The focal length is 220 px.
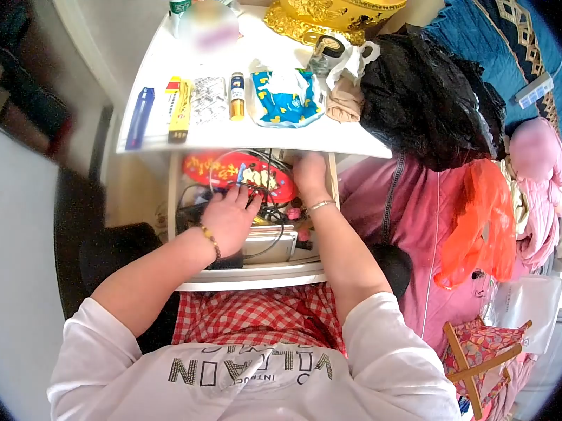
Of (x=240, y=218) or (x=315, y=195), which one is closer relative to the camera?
(x=240, y=218)

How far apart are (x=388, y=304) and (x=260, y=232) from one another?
0.267 m

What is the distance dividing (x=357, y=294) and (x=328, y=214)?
0.140 m

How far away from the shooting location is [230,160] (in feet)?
1.407

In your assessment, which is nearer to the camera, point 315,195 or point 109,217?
point 315,195

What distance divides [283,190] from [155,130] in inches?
10.91

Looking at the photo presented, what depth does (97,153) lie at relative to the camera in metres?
0.546

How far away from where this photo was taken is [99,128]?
554 mm

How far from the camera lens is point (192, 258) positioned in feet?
0.855

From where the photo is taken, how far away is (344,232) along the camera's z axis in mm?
339

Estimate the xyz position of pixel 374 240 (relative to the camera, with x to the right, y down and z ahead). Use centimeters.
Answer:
(23.0, 7.3, 49.4)

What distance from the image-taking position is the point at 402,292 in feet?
1.369

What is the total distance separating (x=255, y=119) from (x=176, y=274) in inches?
9.18

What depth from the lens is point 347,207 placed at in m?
0.576

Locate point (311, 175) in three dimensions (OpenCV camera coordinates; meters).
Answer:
(0.058, -0.065, 0.401)

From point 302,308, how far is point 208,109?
397 millimetres

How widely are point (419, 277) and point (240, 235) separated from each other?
0.384 meters

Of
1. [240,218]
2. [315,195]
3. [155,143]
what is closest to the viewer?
[155,143]

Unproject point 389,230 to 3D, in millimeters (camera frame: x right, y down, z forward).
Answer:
(249, 44, 454)

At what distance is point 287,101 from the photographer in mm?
282

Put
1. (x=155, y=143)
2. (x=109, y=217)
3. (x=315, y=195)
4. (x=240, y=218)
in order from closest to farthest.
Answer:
(x=155, y=143) < (x=240, y=218) < (x=315, y=195) < (x=109, y=217)

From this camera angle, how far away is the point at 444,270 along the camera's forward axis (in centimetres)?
27.1

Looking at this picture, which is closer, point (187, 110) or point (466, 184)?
point (187, 110)
